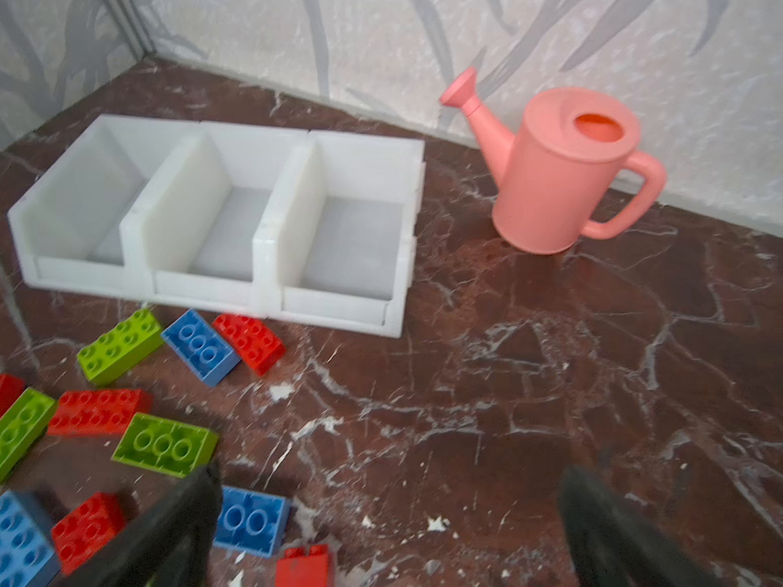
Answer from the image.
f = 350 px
[request] If someone said the blue lego at (5, 541) is to the right of the red lego at (260, 348) in this photo, would they be right?
[reply] no
[request] A cursor meant for the blue lego at (5, 541) was placed on the red lego at (260, 348) by mistake. Which direction, as seen in this photo, corrects it: left or right?
[reply] left
